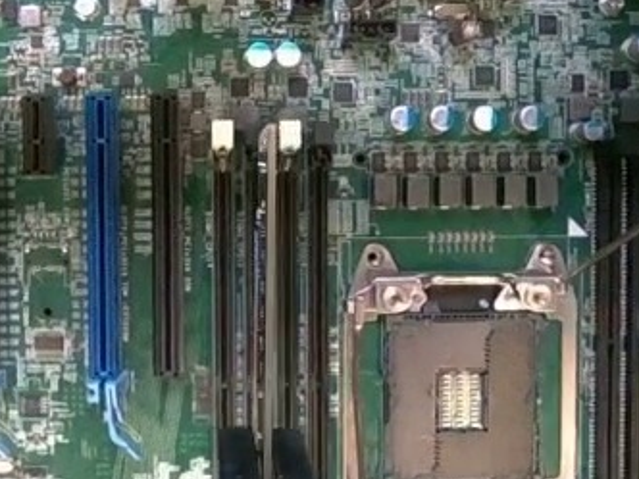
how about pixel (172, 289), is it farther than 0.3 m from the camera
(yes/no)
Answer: no
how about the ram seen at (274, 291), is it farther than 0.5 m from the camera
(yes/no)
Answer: no
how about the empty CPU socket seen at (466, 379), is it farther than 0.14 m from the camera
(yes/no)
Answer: yes
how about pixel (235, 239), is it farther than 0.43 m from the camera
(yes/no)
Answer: no
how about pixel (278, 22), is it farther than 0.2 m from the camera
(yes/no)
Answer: yes
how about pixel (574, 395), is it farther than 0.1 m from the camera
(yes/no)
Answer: yes
